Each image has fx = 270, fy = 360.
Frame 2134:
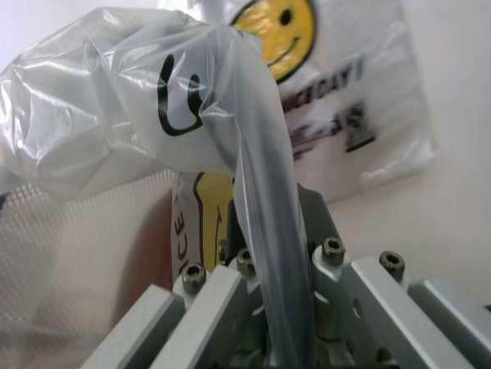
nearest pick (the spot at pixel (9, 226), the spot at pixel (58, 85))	spot at pixel (58, 85)
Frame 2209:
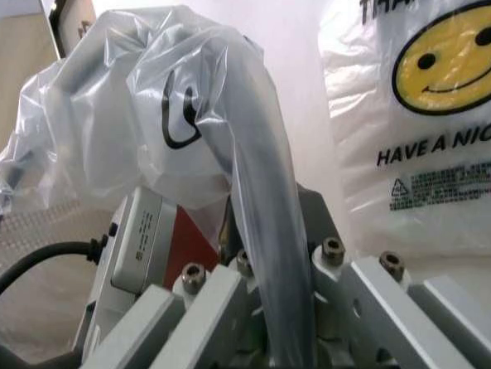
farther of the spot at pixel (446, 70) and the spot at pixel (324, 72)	spot at pixel (324, 72)
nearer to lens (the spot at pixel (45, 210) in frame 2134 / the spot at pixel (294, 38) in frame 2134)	spot at pixel (45, 210) in frame 2134
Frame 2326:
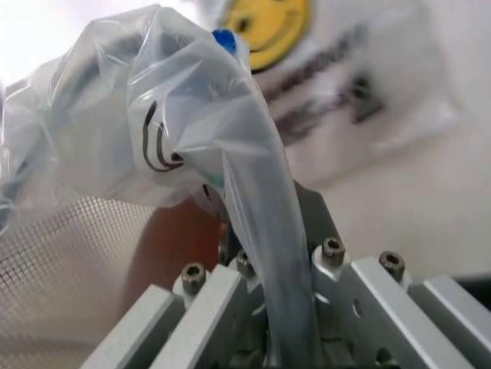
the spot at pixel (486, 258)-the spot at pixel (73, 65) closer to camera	spot at pixel (73, 65)
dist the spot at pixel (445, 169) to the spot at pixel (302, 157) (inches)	6.7
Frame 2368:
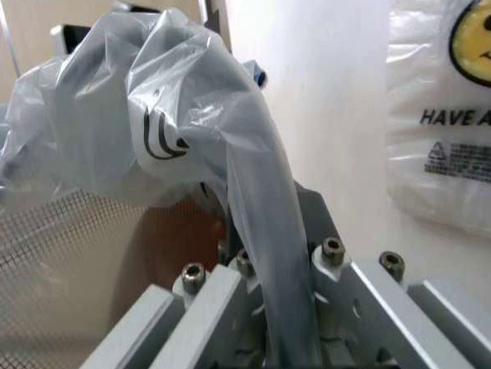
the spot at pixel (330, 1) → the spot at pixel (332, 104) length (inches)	5.8
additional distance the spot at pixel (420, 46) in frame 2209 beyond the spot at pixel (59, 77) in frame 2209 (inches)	7.4
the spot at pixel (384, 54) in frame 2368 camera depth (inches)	17.0
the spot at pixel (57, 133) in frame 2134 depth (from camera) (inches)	5.7
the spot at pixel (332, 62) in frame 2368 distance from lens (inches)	21.2
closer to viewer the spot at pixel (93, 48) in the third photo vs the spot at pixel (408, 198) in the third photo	spot at pixel (93, 48) in the third photo
